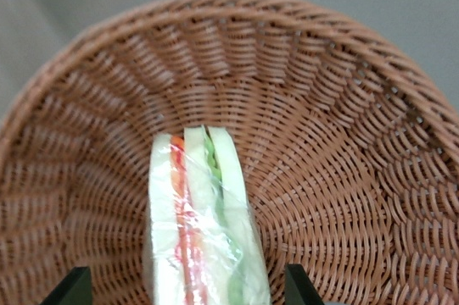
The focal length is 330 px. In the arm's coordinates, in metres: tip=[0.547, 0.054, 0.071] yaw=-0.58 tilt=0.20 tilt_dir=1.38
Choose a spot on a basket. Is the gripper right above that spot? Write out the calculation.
Basket: pixel (359, 158)
Spot straight below the gripper: (186, 255)
Offset right in the image ≈ 0.107 m
Offset up in the image ≈ 0.048 m
Image right, in the arm's axes = (cos(yaw), sin(yaw)) = (cos(-0.58), sin(-0.58)) = (0.836, -0.548)
Image up, in the arm's axes = (-sin(yaw), cos(yaw)) = (0.548, 0.836)
Move = offset right × image right + offset up × image up = 0.107 × (0.836, -0.548) + 0.048 × (0.548, 0.836) = (0.116, -0.019) m
Goal = tip + move = (0.547, 0.054) + (0.116, -0.019) = (0.663, 0.035) m
Length of the move = √(0.116² + (-0.019)²) = 0.118 m
Lined up (within 0.02 m)? 0.118 ≥ 0.02, so no
